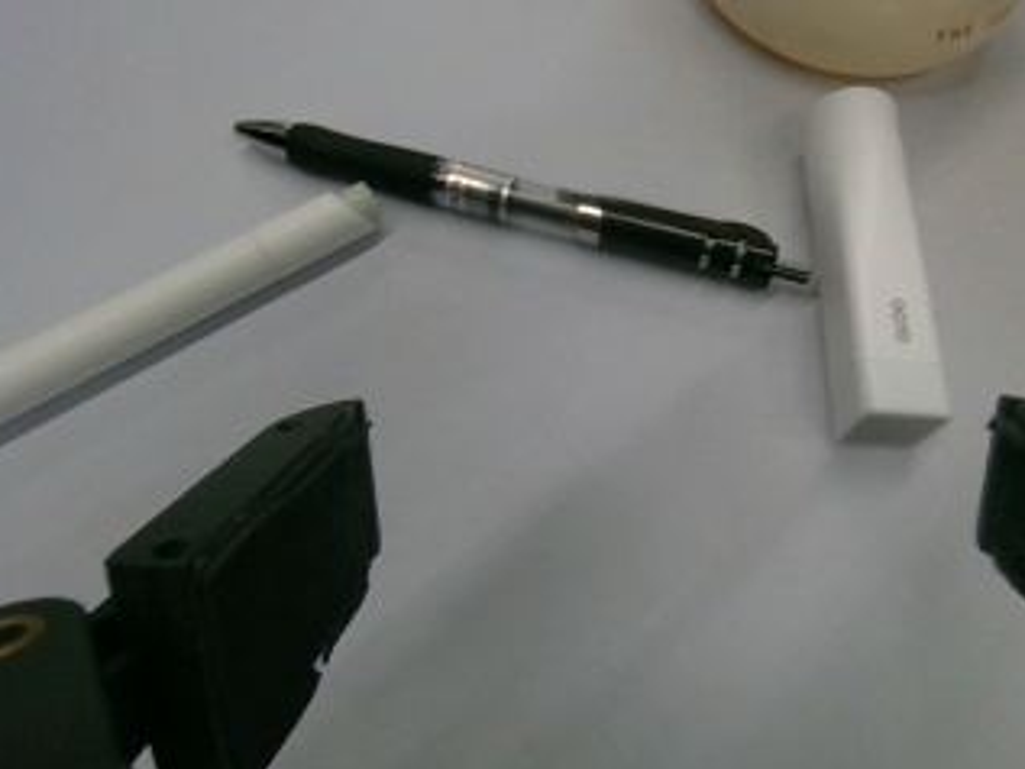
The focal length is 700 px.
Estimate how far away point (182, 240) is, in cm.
16.9
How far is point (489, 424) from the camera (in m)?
0.155
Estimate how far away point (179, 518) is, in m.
0.064
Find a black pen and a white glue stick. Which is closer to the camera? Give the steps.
Black pen: at (722, 250), depth ~ 16.7 cm
White glue stick: at (887, 386), depth ~ 14.3 cm
Compare the depths: 14.3 < 16.7
Closer to the camera: white glue stick
